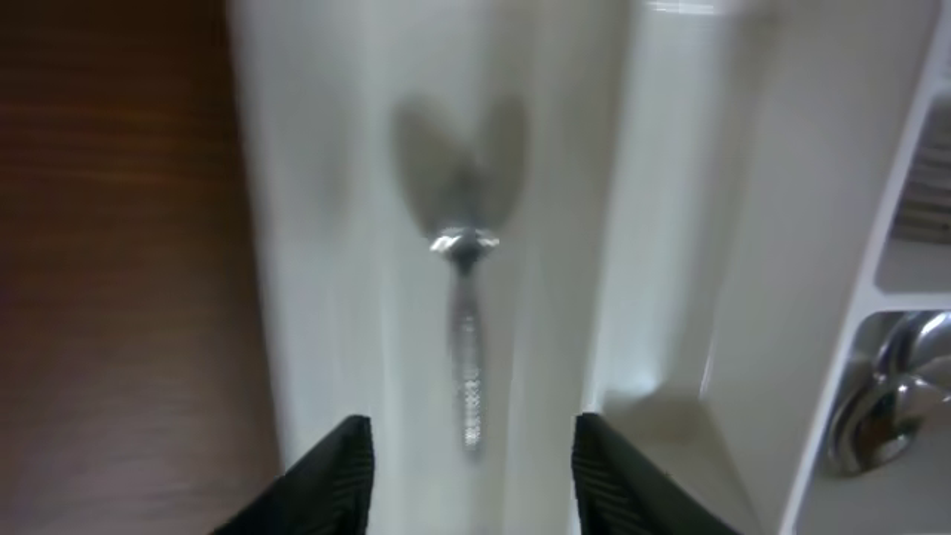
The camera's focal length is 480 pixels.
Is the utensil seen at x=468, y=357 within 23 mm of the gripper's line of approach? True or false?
false
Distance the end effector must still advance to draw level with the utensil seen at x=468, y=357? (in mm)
The utensil seen at x=468, y=357: 90 mm.
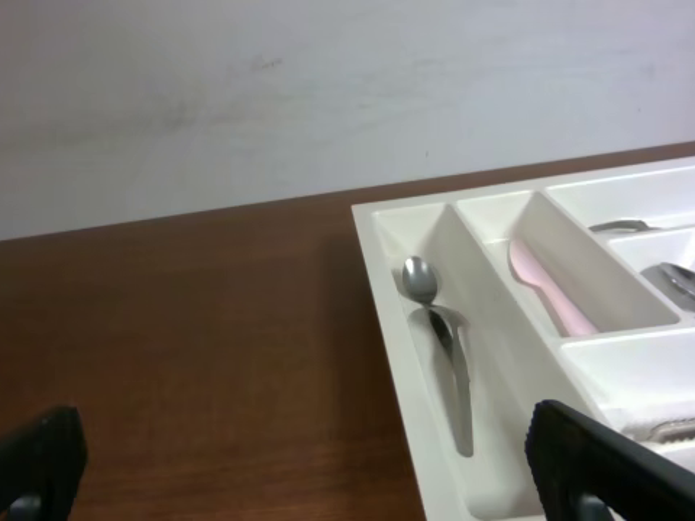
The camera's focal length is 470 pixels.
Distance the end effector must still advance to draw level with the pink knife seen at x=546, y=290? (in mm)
The pink knife seen at x=546, y=290: 262 mm.
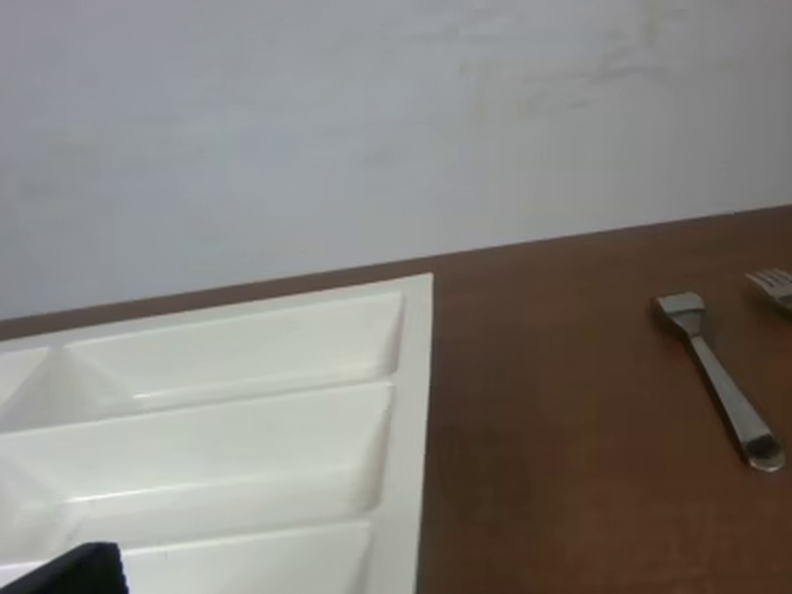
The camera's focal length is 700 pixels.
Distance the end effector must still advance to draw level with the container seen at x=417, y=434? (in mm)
The container seen at x=417, y=434: 171 mm.
